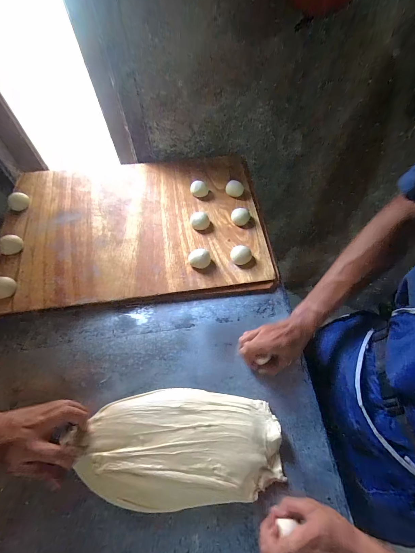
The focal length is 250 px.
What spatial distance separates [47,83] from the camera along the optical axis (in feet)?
2.34

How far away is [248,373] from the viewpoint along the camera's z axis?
0.45m

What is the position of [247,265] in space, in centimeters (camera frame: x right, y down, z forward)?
(9.1, -1.9, 55.3)

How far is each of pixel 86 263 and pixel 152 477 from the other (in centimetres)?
43.2

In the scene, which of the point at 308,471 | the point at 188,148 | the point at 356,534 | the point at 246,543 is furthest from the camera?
the point at 188,148

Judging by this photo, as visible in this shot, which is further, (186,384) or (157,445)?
(186,384)

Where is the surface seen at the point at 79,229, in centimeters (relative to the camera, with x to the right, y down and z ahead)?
(-30.1, -10.6, 63.7)

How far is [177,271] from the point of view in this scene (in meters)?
0.55

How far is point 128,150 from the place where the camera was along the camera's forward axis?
77.2 centimetres

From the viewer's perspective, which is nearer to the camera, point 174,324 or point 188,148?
point 174,324

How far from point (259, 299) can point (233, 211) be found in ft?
0.74

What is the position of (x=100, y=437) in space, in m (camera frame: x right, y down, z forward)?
(-0.165, 0.254, 0.386)

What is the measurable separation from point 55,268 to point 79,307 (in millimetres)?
115

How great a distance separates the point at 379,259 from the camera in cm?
38.1

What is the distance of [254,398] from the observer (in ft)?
1.40

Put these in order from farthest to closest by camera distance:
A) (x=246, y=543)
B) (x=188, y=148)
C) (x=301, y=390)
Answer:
1. (x=188, y=148)
2. (x=301, y=390)
3. (x=246, y=543)

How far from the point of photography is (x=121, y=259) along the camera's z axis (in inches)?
22.71

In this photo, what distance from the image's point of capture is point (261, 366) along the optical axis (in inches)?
17.27

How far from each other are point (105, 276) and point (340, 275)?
0.46 meters

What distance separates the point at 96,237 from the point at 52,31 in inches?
18.05

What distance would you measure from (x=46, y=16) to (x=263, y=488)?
1.00 metres

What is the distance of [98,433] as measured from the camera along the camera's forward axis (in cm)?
39.1

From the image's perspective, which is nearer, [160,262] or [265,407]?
[265,407]
